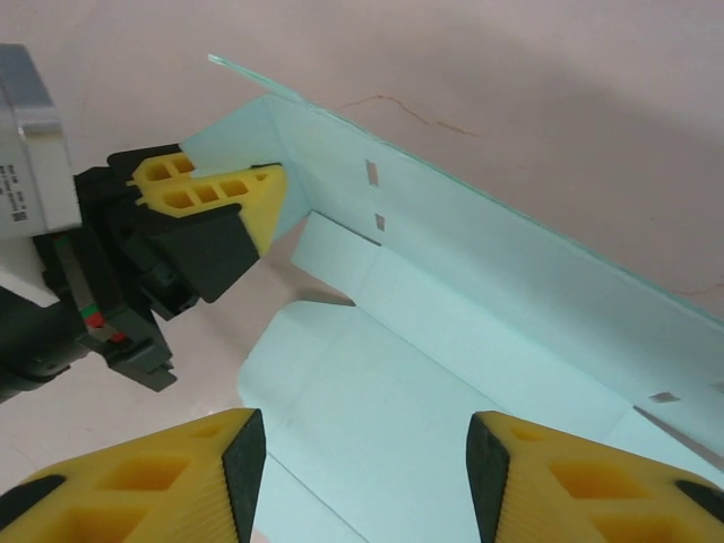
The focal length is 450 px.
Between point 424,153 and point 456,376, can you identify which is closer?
point 456,376

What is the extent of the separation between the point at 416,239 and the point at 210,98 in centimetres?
21.0

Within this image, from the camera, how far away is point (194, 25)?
34.3 cm

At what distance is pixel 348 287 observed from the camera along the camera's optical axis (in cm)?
26.7

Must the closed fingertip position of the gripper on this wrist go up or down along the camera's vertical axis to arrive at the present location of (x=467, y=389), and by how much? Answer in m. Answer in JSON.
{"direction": "down", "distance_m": 0.030}

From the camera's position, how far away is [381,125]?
0.927 feet

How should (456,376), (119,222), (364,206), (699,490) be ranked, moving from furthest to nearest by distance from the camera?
1. (456,376)
2. (364,206)
3. (119,222)
4. (699,490)

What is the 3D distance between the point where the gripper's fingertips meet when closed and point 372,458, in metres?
0.170

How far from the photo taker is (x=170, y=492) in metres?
0.060

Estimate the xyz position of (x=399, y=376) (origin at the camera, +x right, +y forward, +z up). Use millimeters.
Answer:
(23, 251, -59)

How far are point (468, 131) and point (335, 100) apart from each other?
9.2 cm

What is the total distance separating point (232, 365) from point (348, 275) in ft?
0.317

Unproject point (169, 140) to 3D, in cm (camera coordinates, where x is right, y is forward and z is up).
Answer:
(-14.3, 33.1, 9.8)

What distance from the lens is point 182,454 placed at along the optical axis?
2.78 inches

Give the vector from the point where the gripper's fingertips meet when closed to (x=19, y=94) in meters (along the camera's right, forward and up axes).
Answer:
(-0.089, 0.020, 0.079)

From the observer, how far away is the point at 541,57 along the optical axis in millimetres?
260

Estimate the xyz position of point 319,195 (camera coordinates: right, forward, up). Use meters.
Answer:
(-0.022, 0.242, 0.042)

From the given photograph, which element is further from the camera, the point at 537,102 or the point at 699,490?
the point at 537,102

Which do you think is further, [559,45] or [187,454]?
[559,45]

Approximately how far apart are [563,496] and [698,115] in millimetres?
254

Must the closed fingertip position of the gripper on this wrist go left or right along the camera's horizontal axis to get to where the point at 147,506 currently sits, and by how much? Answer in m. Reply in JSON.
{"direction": "left", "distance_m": 0.029}

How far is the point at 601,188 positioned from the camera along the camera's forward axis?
0.239 meters

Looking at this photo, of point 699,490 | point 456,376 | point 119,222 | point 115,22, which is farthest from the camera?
point 115,22

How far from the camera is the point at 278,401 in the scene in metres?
0.270

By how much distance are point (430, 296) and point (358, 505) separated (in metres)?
0.123

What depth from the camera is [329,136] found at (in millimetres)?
170

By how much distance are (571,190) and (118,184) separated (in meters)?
0.223
